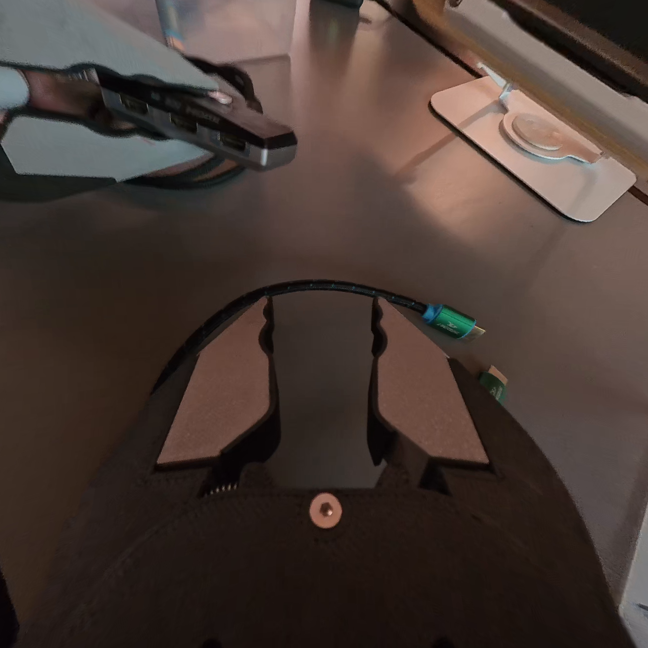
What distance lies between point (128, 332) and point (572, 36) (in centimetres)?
34.9

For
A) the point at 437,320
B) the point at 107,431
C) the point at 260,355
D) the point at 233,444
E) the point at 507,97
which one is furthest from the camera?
the point at 507,97

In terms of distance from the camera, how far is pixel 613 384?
19.9 centimetres

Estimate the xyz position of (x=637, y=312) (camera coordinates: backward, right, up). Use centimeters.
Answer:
(-23.5, 27.1, 1.0)

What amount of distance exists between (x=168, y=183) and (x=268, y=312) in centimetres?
15.8

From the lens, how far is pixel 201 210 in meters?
0.205

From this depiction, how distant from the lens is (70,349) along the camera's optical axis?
5.94 inches

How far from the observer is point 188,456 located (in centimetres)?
6.2

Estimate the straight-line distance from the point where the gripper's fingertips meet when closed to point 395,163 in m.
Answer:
0.195

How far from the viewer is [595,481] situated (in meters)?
0.167

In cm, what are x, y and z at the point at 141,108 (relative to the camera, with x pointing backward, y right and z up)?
(-14.1, -9.5, 11.2)

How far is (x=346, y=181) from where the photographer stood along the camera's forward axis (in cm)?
24.4

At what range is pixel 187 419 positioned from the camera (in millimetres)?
71

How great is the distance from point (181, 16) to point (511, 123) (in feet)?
1.158

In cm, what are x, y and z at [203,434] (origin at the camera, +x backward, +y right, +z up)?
(-6.7, -3.0, -2.7)

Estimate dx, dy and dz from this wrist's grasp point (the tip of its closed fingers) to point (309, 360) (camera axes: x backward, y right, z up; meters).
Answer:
(-0.018, -0.009, -0.037)

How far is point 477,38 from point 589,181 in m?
0.205

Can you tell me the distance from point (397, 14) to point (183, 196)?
1.582 ft

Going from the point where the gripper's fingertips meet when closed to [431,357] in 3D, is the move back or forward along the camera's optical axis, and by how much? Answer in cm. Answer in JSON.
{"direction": "back", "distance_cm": 6.0}

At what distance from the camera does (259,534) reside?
4.7 cm

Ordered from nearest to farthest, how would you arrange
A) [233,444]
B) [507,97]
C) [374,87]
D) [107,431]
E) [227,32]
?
1. [233,444]
2. [107,431]
3. [227,32]
4. [374,87]
5. [507,97]

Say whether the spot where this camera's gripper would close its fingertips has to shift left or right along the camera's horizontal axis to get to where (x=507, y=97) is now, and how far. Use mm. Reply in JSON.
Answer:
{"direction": "right", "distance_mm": 230}

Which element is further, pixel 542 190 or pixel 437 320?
pixel 542 190

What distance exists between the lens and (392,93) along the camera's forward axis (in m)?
0.318

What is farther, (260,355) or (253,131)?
(253,131)

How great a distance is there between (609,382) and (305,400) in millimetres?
224

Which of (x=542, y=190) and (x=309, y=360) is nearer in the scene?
(x=309, y=360)
